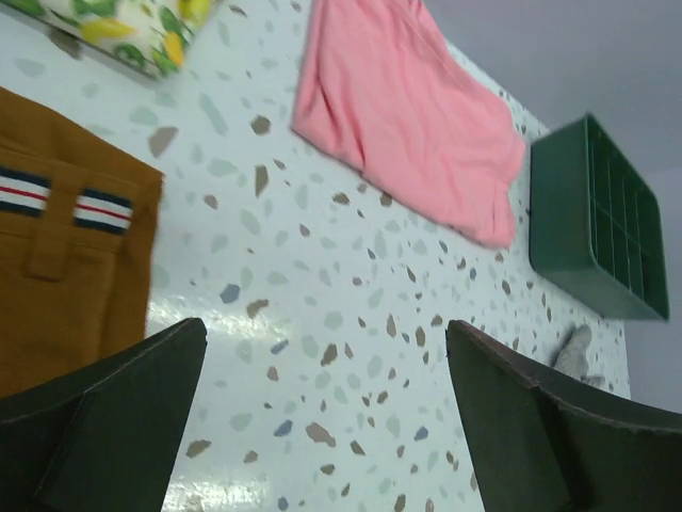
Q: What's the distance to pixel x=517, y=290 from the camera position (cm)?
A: 53.5cm
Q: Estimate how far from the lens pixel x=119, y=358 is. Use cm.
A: 10.2cm
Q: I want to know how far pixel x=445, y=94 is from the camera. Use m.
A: 0.468m
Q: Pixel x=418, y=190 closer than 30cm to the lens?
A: Nope
